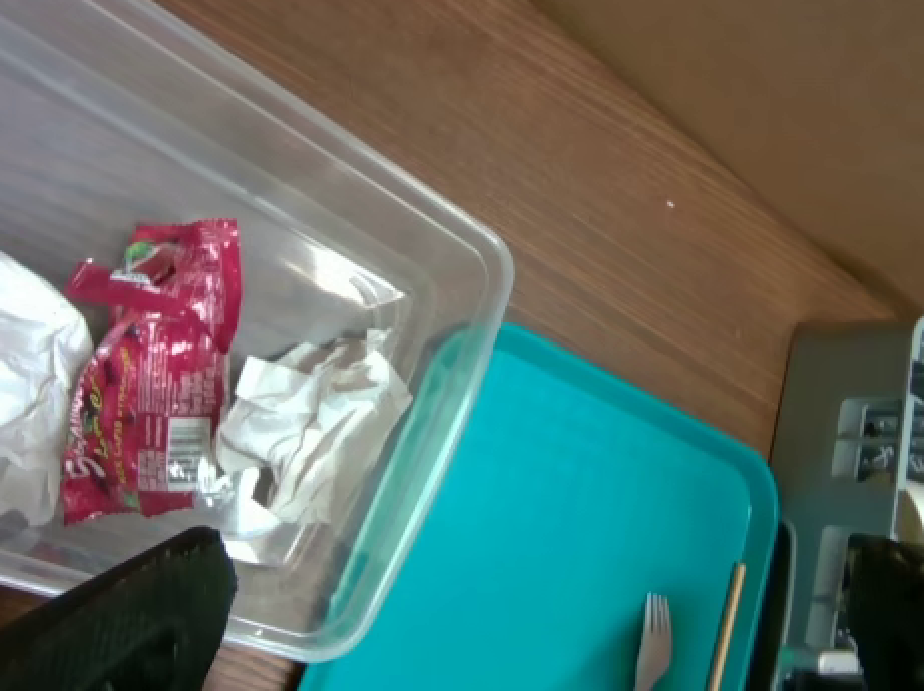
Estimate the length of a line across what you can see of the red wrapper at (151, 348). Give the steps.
Real size ≈ 12.5 cm
Edge pixels: (148, 515), (154, 227)
Size in pixels = √((154 − 148)² + (515 − 227)²) = 288 px
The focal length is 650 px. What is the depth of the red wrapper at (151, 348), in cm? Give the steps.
Distance = focal length × real size ÷ size in pixels = 650 × 12.5 ÷ 288 = 28.2 cm
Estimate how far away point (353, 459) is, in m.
0.312
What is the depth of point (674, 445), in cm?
46.4
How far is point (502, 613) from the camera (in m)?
0.383
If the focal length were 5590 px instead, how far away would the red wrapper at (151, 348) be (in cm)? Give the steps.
Distance = focal length × real size ÷ size in pixels = 5590 × 12.5 ÷ 288 = 242.6 cm
